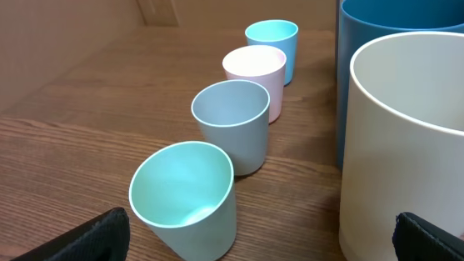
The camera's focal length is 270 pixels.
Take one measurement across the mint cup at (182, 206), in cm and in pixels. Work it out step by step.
Real span ≈ 9.1 cm
Edge pixels: (182, 142), (182, 258)
Span in pixels = 258 - 142 = 116 px
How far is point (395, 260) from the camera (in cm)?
16.7
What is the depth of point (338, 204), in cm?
26.1
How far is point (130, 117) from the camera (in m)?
0.400
